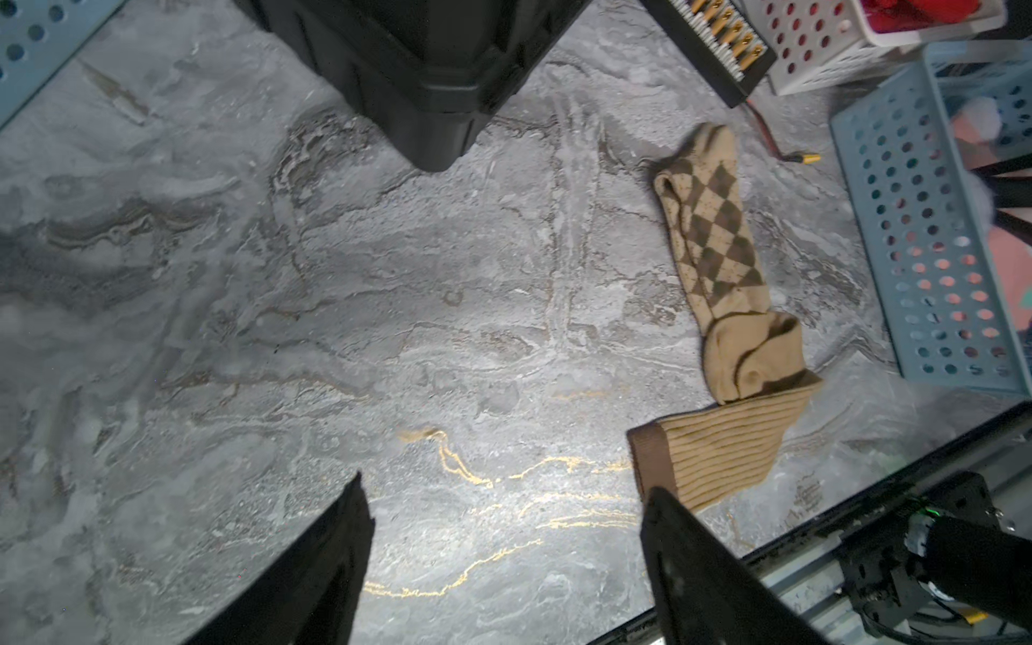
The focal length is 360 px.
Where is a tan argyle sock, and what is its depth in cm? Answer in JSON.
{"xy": [696, 186], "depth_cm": 30.8}
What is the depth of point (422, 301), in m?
0.26
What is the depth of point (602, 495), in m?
0.28
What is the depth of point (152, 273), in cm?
22.3
